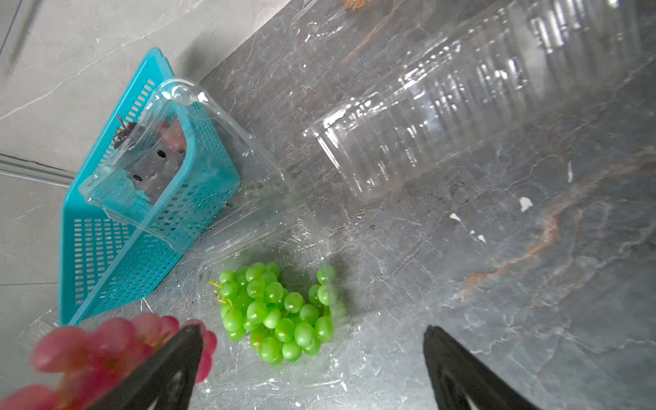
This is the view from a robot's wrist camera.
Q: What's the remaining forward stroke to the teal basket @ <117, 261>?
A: approx. 15.9 cm
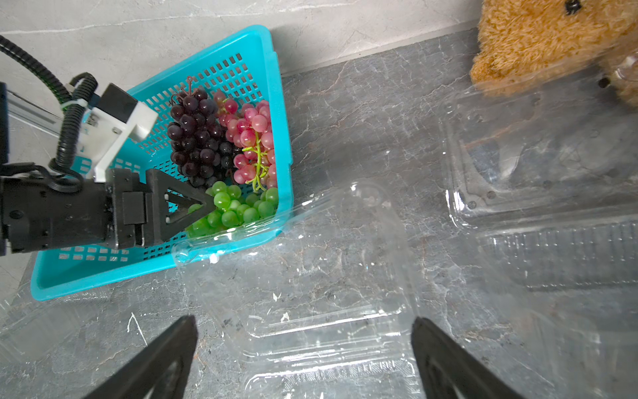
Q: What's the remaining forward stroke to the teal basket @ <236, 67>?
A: approx. 29.2 cm
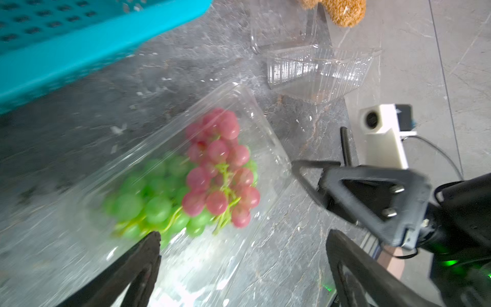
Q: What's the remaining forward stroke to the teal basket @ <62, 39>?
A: approx. 2.3 cm
